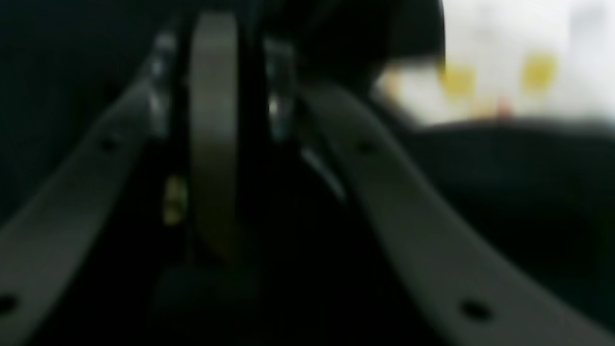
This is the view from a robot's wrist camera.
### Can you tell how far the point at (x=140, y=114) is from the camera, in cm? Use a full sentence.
The depth of the point at (x=140, y=114) is 9.1 centimeters.

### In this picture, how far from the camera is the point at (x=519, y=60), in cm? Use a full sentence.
The camera sees the point at (x=519, y=60) at a depth of 18.9 centimeters.

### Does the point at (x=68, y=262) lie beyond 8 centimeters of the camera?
No.

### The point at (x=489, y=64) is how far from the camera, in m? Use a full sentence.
The z-distance from the camera to the point at (x=489, y=64) is 0.188 meters.

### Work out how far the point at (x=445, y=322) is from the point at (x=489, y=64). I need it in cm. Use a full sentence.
distance from the point at (x=445, y=322) to the point at (x=489, y=64) is roughly 14.5 centimeters

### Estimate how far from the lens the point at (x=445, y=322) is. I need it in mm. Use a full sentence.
The point at (x=445, y=322) has a depth from the camera of 59 millimeters.

